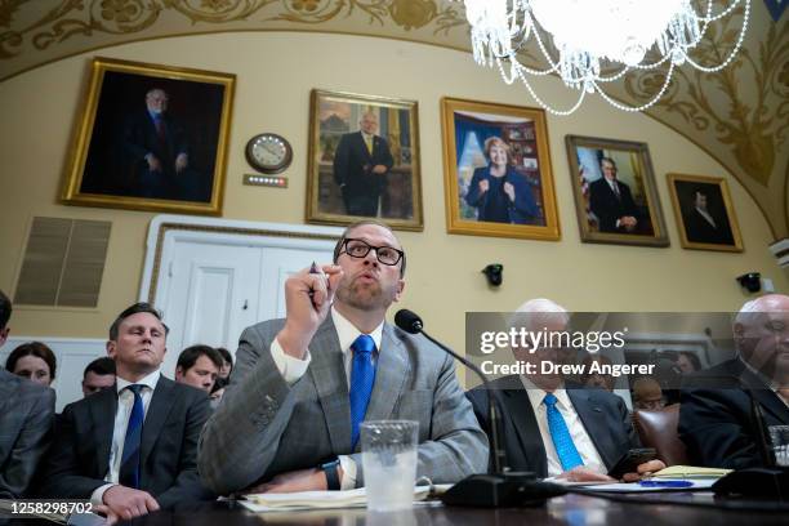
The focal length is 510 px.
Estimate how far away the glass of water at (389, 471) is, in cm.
88.0
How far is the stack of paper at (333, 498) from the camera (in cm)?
90.6
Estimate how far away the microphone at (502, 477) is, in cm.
85.8
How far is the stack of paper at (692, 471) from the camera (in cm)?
133.5
